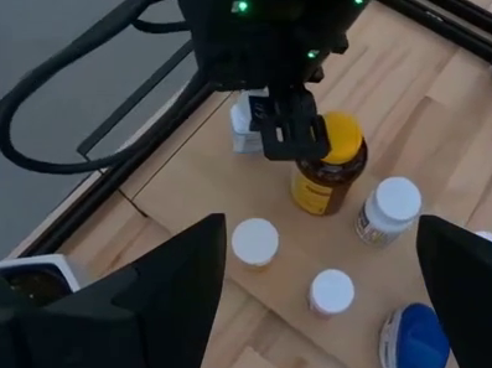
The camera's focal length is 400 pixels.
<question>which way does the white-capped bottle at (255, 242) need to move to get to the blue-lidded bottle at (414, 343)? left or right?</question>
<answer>right</answer>
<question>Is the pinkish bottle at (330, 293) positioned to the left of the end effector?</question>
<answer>no</answer>
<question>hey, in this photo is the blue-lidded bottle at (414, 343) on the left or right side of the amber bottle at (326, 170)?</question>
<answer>right</answer>
